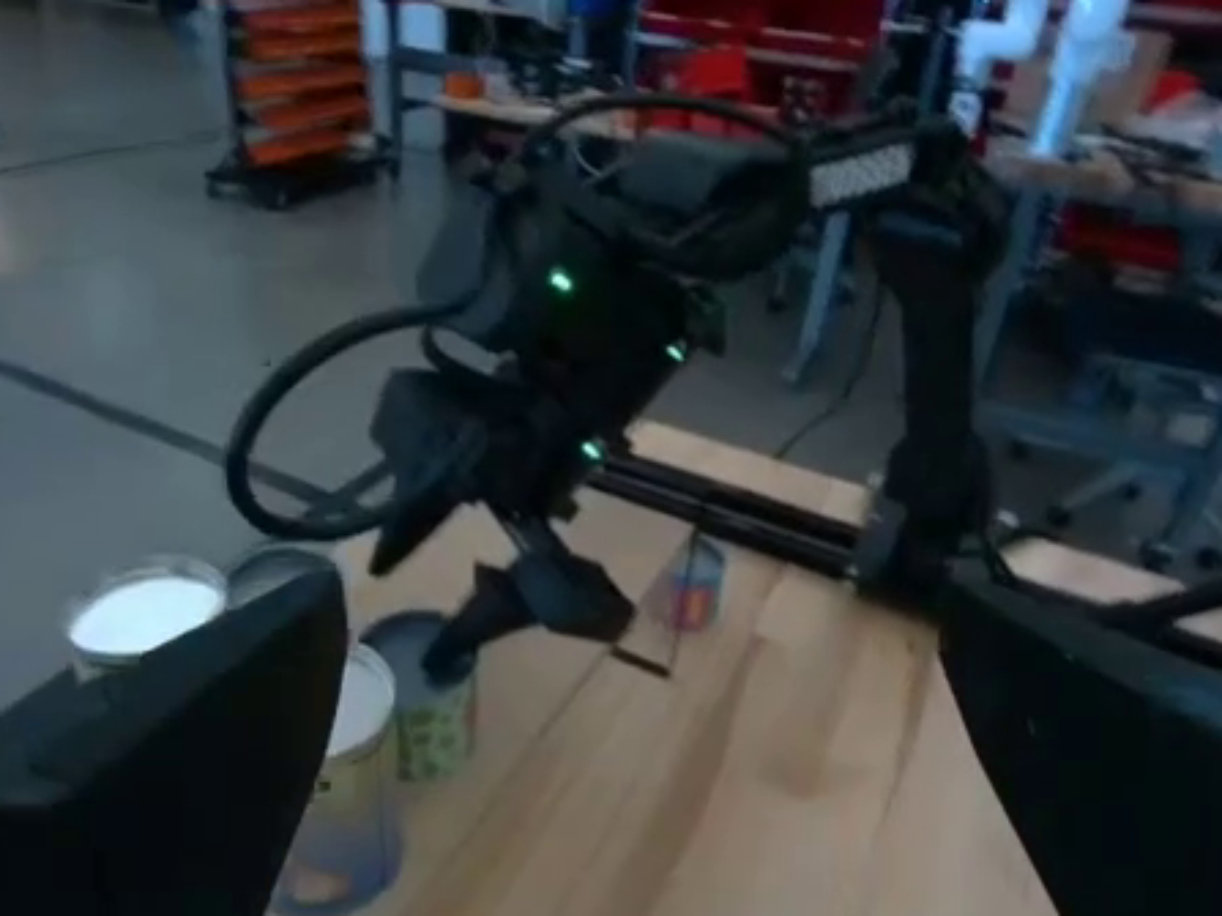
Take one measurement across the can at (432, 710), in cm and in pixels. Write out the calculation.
Real size ≈ 8.3 cm
Edges: (407, 614), (449, 775)
Size in pixels = √((449 - 407)² + (775 - 614)²) = 166 px
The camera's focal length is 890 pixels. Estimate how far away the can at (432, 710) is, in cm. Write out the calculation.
Distance = focal length · real size / size in pixels = 890 · 8.3 / 166 = 44.5 cm
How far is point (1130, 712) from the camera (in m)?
0.077
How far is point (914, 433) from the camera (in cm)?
73.3
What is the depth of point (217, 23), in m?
4.262
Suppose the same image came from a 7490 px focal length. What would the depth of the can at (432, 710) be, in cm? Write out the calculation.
Distance = focal length · real size / size in pixels = 7490 · 8.3 / 166 = 374.5 cm
